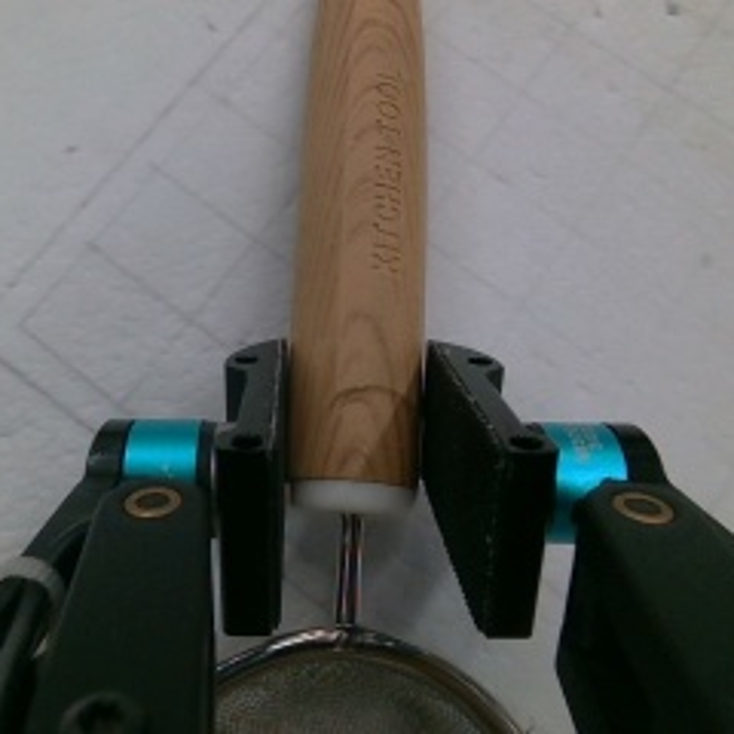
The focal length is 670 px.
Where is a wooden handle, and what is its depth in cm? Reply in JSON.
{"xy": [359, 289], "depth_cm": 9.0}
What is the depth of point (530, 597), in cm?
7.6
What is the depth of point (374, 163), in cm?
9.7
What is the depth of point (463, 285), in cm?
12.7
